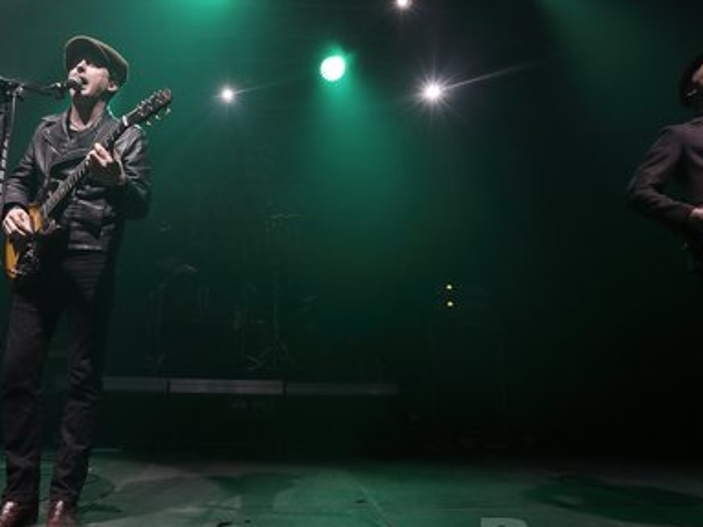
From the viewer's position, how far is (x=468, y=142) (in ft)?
24.2

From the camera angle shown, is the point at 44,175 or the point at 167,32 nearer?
the point at 44,175

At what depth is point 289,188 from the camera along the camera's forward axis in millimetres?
7807

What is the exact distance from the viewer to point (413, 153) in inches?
304

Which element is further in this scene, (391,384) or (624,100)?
(624,100)

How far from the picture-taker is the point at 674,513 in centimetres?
297

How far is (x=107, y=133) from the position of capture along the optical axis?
2598mm

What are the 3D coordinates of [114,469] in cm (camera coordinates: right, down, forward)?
(-163, 140, 406)

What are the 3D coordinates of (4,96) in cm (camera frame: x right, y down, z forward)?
(-139, -67, 230)

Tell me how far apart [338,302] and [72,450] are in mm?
4664

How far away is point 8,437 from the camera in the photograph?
2439 mm

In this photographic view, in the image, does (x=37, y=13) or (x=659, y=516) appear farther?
(x=37, y=13)

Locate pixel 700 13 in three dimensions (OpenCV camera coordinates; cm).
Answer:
(341, -245, 570)

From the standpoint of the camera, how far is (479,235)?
726cm

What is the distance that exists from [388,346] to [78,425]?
4342mm

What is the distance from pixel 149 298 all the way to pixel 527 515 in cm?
505

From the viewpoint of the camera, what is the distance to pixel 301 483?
365 cm

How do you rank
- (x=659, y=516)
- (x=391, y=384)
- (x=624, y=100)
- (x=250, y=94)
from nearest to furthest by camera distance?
(x=659, y=516) < (x=391, y=384) < (x=624, y=100) < (x=250, y=94)

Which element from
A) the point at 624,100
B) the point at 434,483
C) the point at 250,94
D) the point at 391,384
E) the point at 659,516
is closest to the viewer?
the point at 659,516

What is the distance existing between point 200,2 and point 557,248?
4882 millimetres

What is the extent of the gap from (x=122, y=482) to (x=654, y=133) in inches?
244

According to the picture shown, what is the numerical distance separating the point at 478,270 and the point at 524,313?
2.38 feet

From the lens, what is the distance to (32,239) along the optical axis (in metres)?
2.41
